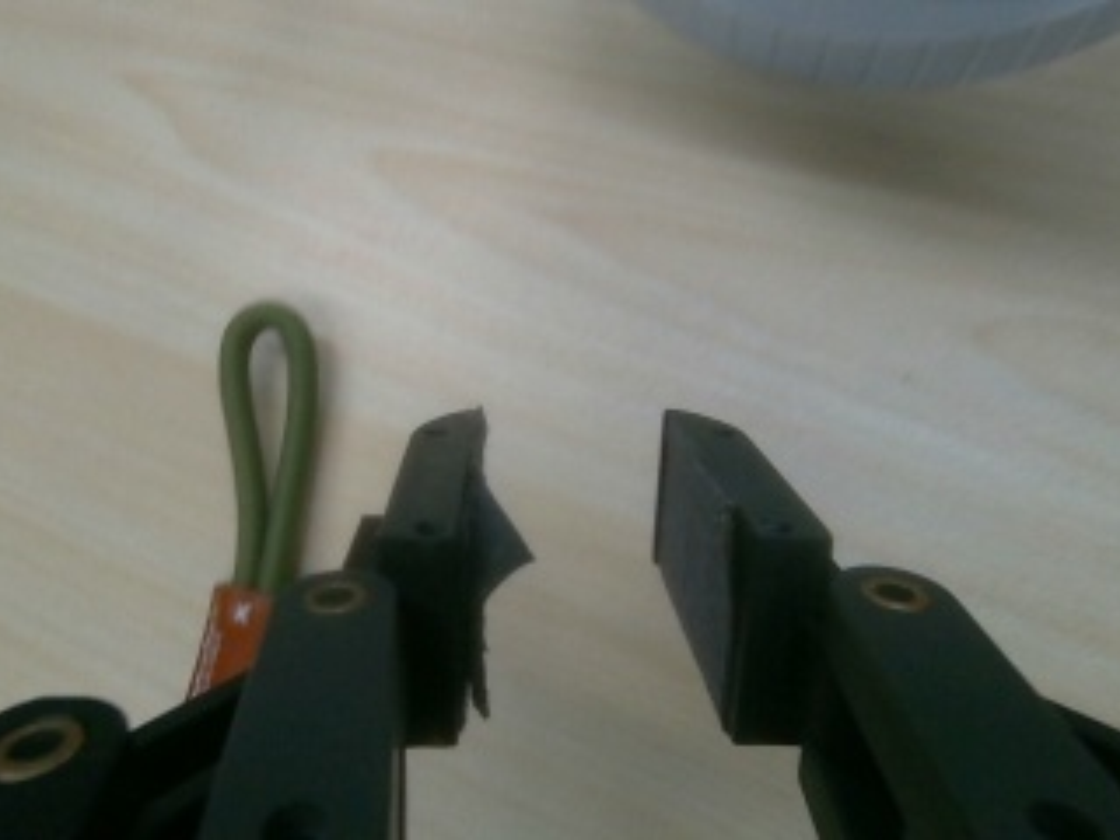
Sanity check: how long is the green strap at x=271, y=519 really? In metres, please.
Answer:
0.069
